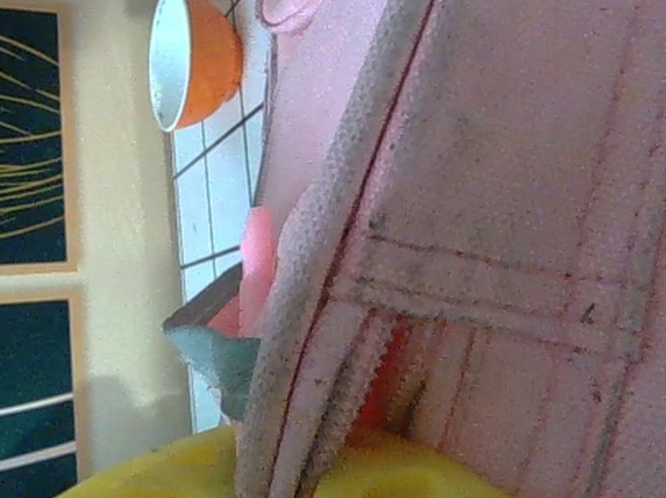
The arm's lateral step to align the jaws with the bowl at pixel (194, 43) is 4.8 cm to the left.
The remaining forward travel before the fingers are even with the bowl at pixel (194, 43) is 42.0 cm.
